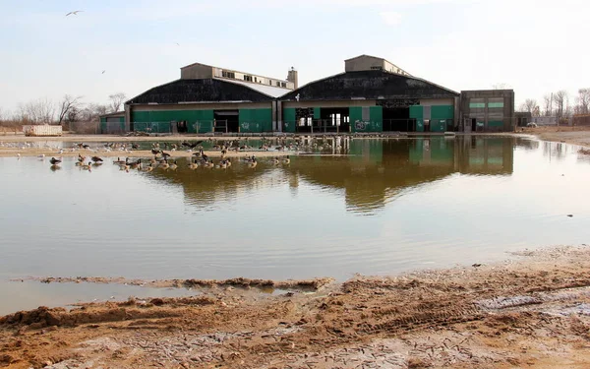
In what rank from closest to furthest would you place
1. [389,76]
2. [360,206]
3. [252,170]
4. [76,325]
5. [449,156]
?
[76,325] → [360,206] → [252,170] → [449,156] → [389,76]

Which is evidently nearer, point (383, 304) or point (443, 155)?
point (383, 304)

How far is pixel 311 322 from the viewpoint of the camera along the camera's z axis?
6.30 metres

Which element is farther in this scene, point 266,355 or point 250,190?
point 250,190

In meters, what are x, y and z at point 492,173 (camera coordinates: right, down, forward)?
(8.43, -0.46, 23.09)

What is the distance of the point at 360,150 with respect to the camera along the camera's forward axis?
40094mm

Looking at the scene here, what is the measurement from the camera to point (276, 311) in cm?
675

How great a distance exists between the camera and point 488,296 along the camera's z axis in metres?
7.11

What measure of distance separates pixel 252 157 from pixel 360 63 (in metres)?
49.0

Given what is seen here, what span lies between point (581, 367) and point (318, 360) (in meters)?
2.47

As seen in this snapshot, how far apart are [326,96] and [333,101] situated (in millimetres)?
1266

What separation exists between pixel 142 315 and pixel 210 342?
4.16 feet

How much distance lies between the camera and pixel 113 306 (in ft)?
22.6

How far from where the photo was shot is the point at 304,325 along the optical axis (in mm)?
6230

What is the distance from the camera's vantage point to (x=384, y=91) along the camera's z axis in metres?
71.0

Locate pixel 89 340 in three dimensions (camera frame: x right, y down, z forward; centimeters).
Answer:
(-224, 171, 590)

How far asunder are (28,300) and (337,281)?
4377 millimetres

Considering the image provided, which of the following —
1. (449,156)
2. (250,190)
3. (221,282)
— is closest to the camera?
(221,282)

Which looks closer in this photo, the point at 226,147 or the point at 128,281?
the point at 128,281

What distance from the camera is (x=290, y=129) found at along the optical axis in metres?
74.8

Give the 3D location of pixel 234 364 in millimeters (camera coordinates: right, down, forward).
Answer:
(-587, 1747, 5242)

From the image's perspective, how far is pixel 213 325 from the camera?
627 centimetres

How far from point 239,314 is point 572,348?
12.2 ft
